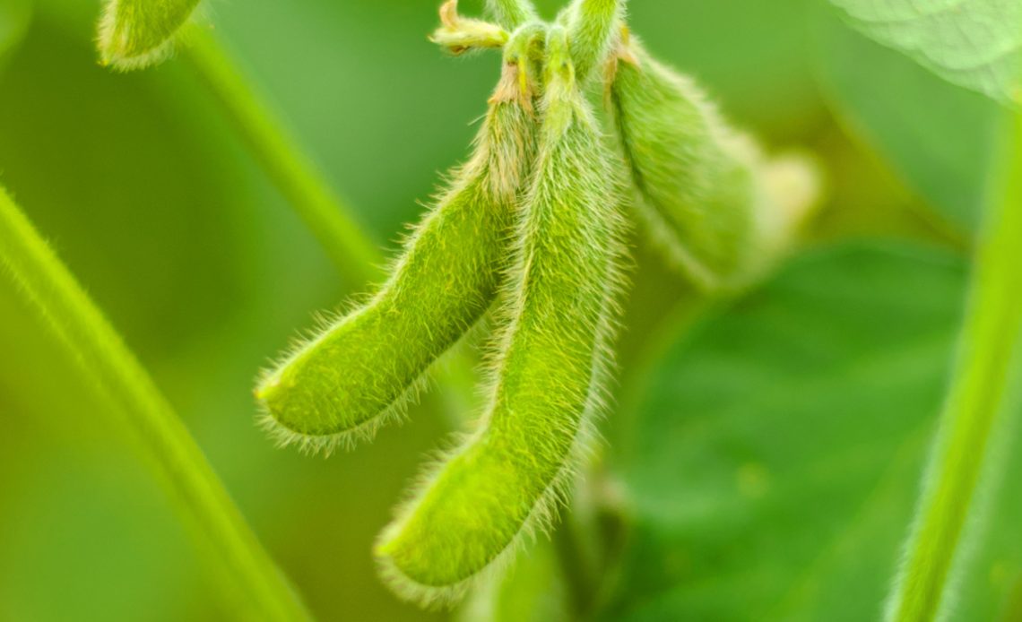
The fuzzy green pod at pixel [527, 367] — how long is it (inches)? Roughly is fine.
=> 2 inches
